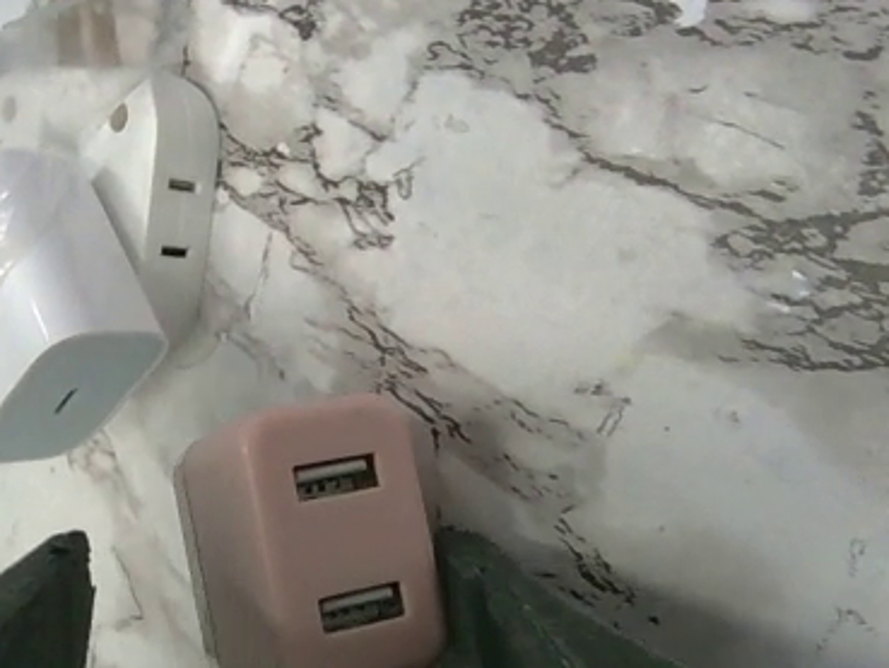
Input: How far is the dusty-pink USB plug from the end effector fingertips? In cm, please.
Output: 2.2 cm
